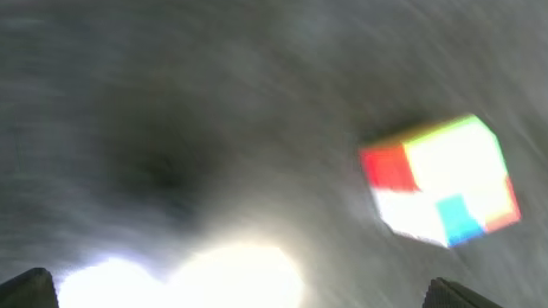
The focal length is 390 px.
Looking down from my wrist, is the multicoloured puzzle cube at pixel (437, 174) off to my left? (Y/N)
N
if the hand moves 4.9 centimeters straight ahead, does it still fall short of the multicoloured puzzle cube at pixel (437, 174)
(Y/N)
Y
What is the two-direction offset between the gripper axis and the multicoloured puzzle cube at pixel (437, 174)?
right by 9.9 centimeters, down by 2.6 centimeters
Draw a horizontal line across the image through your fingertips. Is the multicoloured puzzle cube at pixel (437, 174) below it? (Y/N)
N
